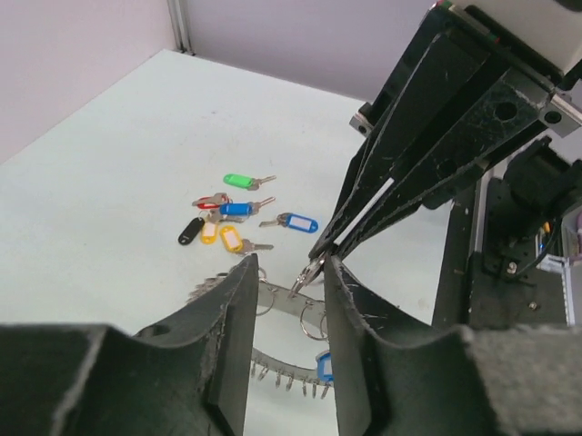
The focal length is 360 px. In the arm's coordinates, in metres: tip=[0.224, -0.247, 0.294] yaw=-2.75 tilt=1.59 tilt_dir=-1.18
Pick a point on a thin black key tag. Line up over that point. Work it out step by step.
Thin black key tag: at (193, 229)
Going straight down, the gripper lands at: (282, 415)
Offset right in the image ≈ -0.130 m
Offset up in the image ≈ 0.233 m
Image right, in the arm's axes = (cos(yaw), sin(yaw)) = (cos(-2.75), sin(-2.75)) = (-0.924, -0.382)
Image up, in the arm's axes = (-sin(yaw), cos(yaw)) = (0.382, -0.924)
Move = offset right × image right + offset up × image up = -0.130 × (-0.924, -0.382) + 0.233 × (0.382, -0.924) = (0.209, -0.166) m
New position = tip + move = (0.224, -0.247) + (0.209, -0.166) = (0.433, -0.413) m
Length of the move = √(0.209² + (-0.166)²) = 0.267 m
Lined up to begin with (within 0.02 m)? 0.267 ≥ 0.02, so no
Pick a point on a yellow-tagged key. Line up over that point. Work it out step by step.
Yellow-tagged key: at (233, 242)
Going straight down, the gripper lands at: (282, 415)
Offset right in the image ≈ -0.071 m
Offset up in the image ≈ 0.212 m
Image right, in the arm's axes = (cos(yaw), sin(yaw)) = (cos(-2.75), sin(-2.75)) = (-0.924, -0.382)
Image up, in the arm's axes = (-sin(yaw), cos(yaw)) = (0.382, -0.924)
Move = offset right × image right + offset up × image up = -0.071 × (-0.924, -0.382) + 0.212 × (0.382, -0.924) = (0.147, -0.169) m
New position = tip + move = (0.224, -0.247) + (0.147, -0.169) = (0.371, -0.416) m
Length of the move = √(0.147² + (-0.169)²) = 0.224 m
Lined up to begin with (within 0.02 m)? 0.224 ≥ 0.02, so no
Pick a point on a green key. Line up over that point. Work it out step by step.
Green key: at (237, 181)
Going straight down, the gripper lands at: (282, 415)
Offset right in the image ≈ -0.077 m
Offset up in the image ≈ 0.333 m
Image right, in the arm's axes = (cos(yaw), sin(yaw)) = (cos(-2.75), sin(-2.75)) = (-0.924, -0.382)
Image up, in the arm's axes = (-sin(yaw), cos(yaw)) = (0.382, -0.924)
Move = offset right × image right + offset up × image up = -0.077 × (-0.924, -0.382) + 0.333 × (0.382, -0.924) = (0.198, -0.278) m
New position = tip + move = (0.224, -0.247) + (0.198, -0.278) = (0.422, -0.525) m
Length of the move = √(0.198² + (-0.278)²) = 0.341 m
Lined up to begin with (within 0.02 m)? 0.341 ≥ 0.02, so no
